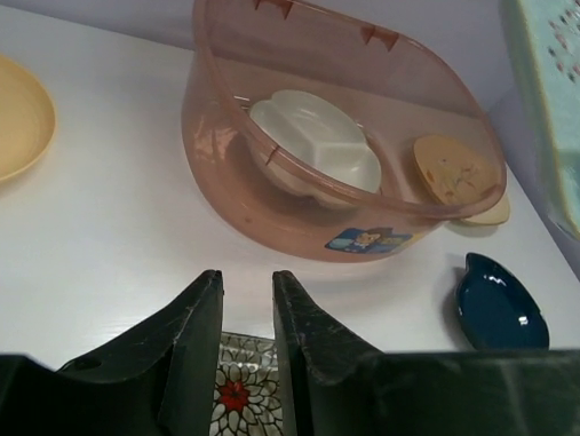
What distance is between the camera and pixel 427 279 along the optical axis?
0.624 m

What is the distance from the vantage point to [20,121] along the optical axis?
45.5 centimetres

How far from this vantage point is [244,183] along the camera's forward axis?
463 millimetres

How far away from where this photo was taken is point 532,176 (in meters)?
0.912

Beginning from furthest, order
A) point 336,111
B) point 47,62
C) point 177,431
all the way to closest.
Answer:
point 336,111 → point 47,62 → point 177,431

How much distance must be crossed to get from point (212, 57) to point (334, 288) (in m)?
0.291

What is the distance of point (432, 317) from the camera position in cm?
58.6

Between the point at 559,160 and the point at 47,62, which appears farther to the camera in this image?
the point at 47,62

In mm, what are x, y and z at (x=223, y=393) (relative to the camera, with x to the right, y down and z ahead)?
(-60, 157, 394)

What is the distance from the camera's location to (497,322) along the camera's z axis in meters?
0.610

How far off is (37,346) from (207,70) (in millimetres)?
284

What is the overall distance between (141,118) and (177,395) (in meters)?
0.522

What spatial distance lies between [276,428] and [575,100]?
349 millimetres

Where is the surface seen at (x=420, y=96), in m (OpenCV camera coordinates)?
(0.198, -0.185, 0.698)

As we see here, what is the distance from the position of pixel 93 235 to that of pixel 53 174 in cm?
8.1

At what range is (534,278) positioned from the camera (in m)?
0.746

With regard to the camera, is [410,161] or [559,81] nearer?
[559,81]

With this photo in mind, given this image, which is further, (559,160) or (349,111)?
(349,111)

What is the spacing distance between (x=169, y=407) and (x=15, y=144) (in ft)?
1.506

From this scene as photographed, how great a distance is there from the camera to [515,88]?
95.9 cm

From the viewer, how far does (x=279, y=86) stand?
66.7 cm

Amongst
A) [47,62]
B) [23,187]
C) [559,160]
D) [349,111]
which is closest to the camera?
[559,160]

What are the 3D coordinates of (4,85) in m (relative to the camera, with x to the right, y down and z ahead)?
(-0.312, -0.145, 0.469)
